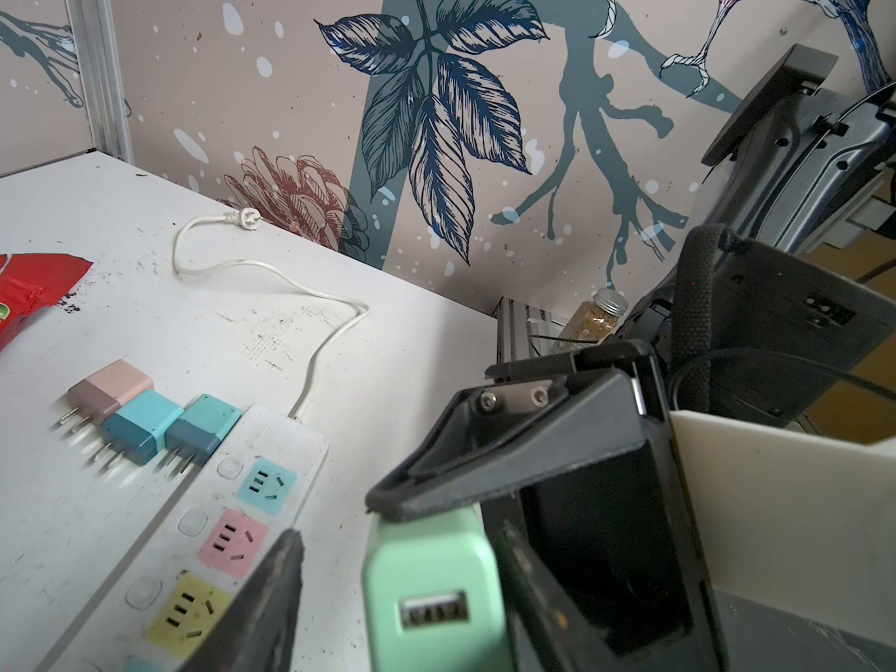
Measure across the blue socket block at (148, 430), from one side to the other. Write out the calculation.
Actual size ≈ 4.5 cm
Opposite edges: (127, 403), (163, 449)
Size in the image = √((163 − 127)² + (449 − 403)²) = 58 px
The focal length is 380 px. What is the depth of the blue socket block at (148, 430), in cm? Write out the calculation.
Depth = focal length × actual size ÷ size in the image = 380 × 4.5 ÷ 58 = 29.5 cm
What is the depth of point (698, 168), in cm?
49.1
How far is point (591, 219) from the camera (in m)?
0.556
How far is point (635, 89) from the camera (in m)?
0.456
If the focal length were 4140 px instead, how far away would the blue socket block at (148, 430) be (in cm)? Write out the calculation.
Depth = focal length × actual size ÷ size in the image = 4140 × 4.5 ÷ 58 = 321.2 cm
